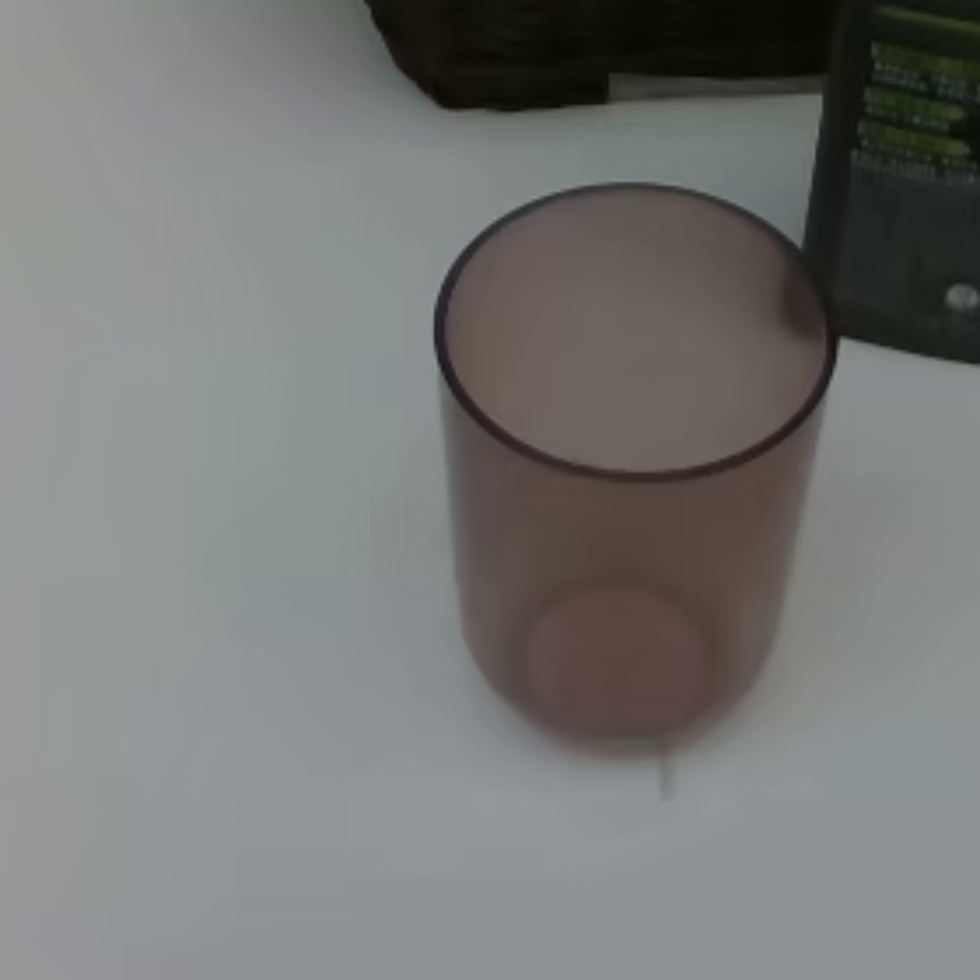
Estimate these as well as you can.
I need the width of the mauve cup. Answer in meters. Answer in JSON.
Answer:
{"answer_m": 0.061}
Roughly how long would you say the mauve cup is in meters? Answer in JSON.
Answer:
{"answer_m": 0.106}
